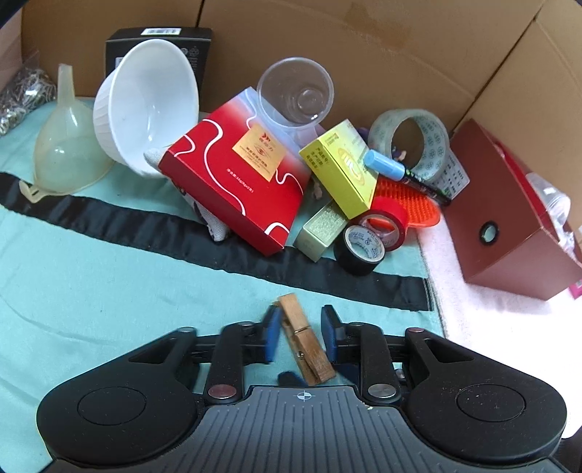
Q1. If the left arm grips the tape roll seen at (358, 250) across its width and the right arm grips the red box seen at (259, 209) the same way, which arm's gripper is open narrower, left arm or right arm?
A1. Left arm

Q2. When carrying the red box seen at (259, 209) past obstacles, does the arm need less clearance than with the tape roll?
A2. No

